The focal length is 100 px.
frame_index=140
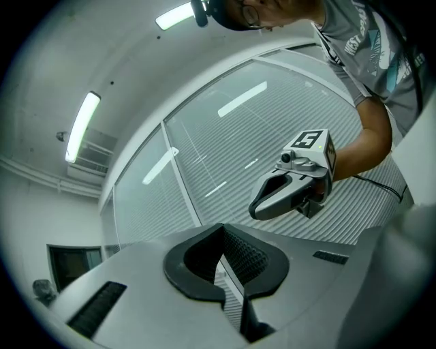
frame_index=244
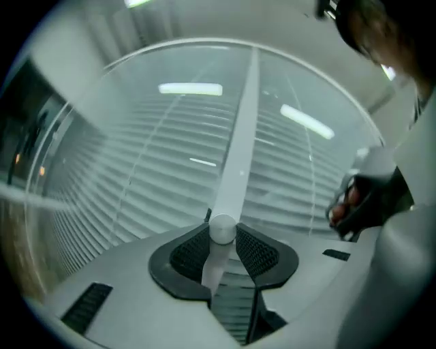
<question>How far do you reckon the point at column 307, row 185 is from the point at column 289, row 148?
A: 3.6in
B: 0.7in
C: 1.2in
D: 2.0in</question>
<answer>A: 3.6in</answer>
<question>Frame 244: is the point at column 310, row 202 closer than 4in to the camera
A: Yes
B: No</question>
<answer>B: No</answer>
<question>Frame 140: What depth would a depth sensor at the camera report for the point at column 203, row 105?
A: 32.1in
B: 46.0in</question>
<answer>A: 32.1in</answer>
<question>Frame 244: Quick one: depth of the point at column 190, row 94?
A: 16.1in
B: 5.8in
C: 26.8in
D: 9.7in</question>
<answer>D: 9.7in</answer>
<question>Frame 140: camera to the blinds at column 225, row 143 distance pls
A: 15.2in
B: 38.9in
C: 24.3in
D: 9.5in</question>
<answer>C: 24.3in</answer>
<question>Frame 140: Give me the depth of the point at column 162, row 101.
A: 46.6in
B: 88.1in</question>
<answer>A: 46.6in</answer>
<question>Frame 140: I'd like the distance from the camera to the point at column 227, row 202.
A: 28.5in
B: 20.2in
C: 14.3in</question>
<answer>B: 20.2in</answer>
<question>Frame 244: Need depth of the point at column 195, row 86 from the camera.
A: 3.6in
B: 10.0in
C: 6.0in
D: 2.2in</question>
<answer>B: 10.0in</answer>
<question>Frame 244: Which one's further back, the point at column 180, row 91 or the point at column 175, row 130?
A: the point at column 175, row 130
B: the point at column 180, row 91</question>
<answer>B: the point at column 180, row 91</answer>
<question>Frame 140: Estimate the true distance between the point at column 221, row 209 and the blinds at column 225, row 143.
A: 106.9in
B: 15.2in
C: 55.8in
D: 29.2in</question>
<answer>B: 15.2in</answer>
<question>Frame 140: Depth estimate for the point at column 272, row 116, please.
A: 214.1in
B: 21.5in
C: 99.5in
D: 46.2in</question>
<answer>B: 21.5in</answer>
